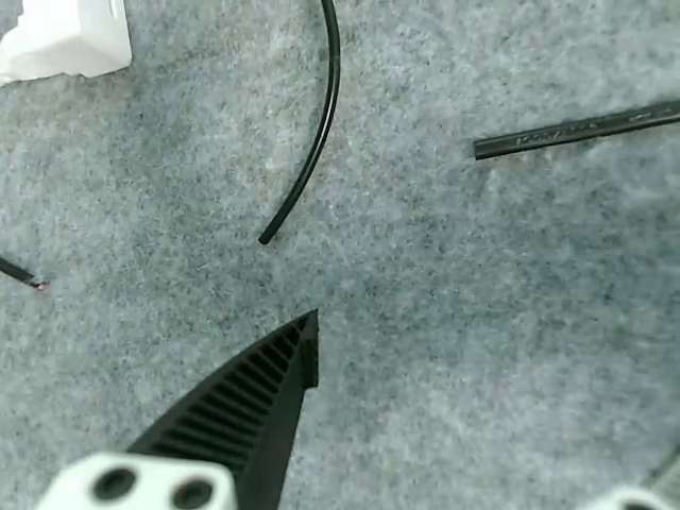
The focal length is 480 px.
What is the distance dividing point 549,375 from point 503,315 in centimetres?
2.0

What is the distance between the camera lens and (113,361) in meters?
0.175

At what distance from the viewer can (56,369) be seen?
7.20 inches

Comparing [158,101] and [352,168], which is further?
[158,101]

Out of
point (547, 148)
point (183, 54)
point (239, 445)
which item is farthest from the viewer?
point (183, 54)

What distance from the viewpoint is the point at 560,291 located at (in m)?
0.128

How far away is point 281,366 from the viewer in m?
0.114

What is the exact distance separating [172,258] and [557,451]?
0.133 meters

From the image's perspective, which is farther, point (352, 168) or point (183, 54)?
point (183, 54)

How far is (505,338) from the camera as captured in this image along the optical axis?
132 mm

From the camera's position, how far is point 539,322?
0.130m

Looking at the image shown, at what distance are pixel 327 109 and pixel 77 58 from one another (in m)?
0.089

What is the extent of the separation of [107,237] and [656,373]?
6.97 inches

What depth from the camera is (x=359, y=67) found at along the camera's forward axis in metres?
0.147

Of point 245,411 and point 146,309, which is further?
point 146,309

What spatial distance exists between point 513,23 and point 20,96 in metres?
0.184

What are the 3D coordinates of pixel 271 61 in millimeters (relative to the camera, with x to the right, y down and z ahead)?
(-22, -63, 157)

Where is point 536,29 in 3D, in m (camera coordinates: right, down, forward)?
(0.054, -0.062, 0.132)

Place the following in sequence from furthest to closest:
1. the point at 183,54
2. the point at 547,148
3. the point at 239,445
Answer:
the point at 183,54 > the point at 547,148 > the point at 239,445

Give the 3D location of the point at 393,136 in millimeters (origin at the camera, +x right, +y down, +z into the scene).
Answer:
(16, -36, 143)

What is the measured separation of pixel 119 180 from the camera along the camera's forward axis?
175 mm

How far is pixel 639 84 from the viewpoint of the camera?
0.123 metres

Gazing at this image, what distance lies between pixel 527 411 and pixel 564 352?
0.019 meters
